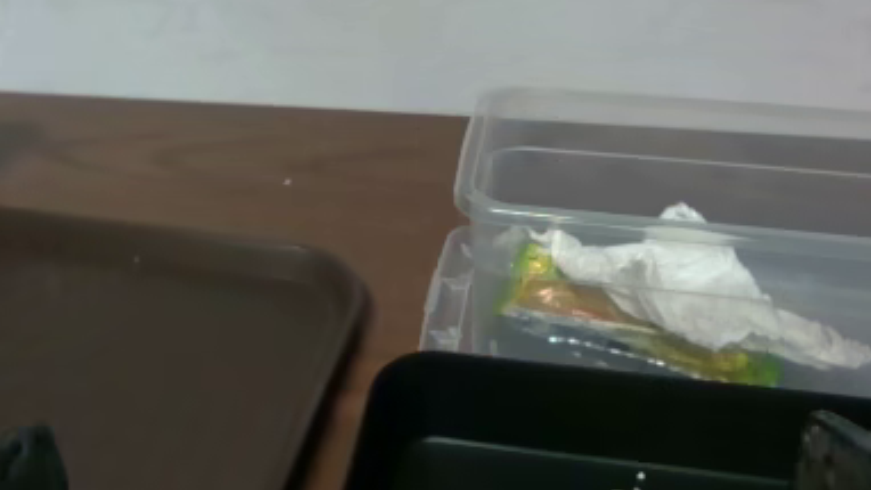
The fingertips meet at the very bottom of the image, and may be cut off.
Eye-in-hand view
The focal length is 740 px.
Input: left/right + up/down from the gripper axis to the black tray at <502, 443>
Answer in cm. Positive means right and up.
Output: (3.7, -14.7)
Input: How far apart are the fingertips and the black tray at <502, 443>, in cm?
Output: 22.9
